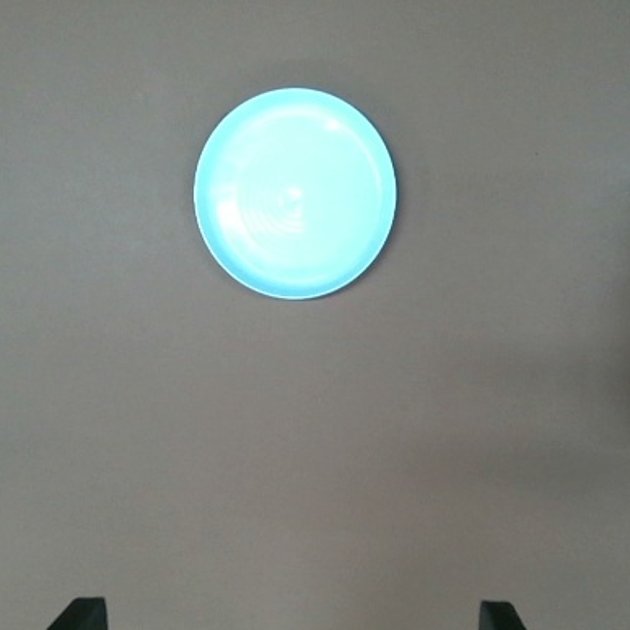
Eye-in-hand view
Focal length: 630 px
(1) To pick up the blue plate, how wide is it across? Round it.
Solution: That'd be about 0.18 m.
